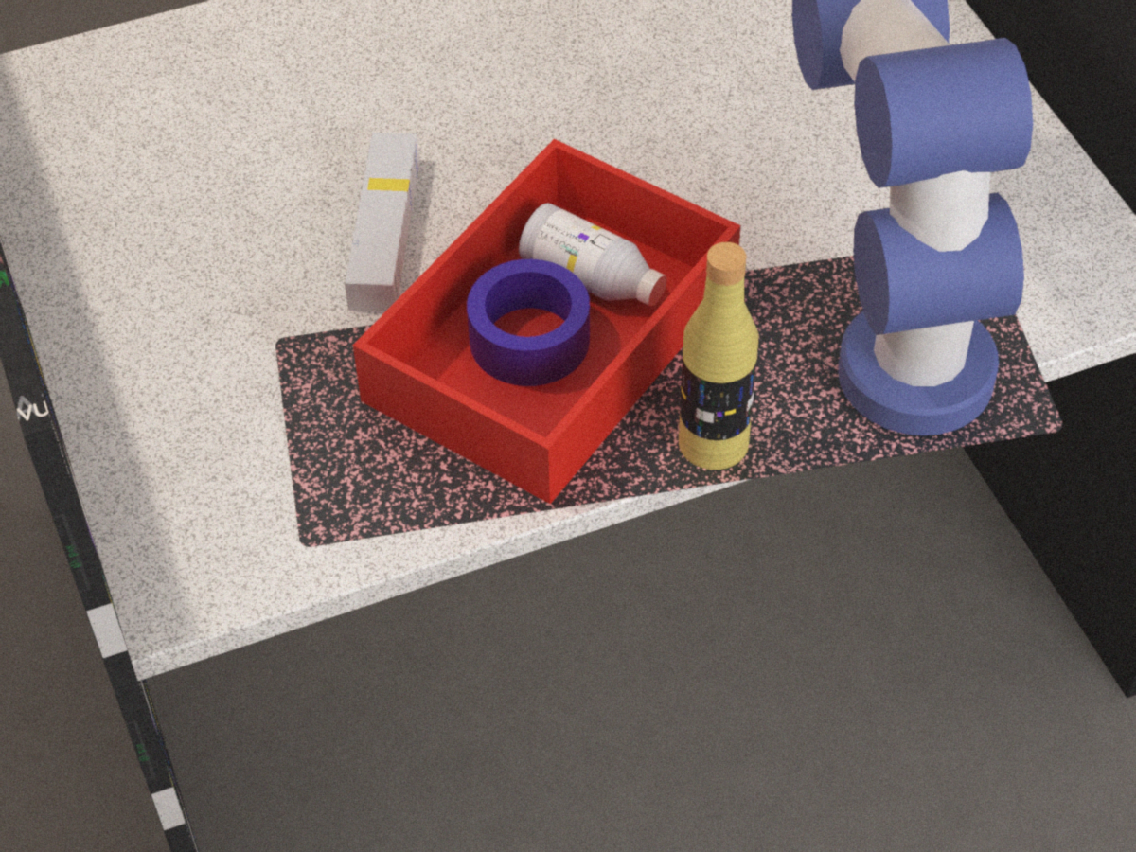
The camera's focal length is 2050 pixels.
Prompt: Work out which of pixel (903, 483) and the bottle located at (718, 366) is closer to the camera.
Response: bottle located at (718, 366)

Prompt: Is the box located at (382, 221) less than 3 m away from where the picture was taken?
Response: Yes.

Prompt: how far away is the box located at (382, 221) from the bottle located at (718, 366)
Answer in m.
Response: 0.40

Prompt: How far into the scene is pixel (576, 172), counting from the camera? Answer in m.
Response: 1.88

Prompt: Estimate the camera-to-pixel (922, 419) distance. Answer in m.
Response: 1.74

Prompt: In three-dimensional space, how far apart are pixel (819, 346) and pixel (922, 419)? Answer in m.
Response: 0.13

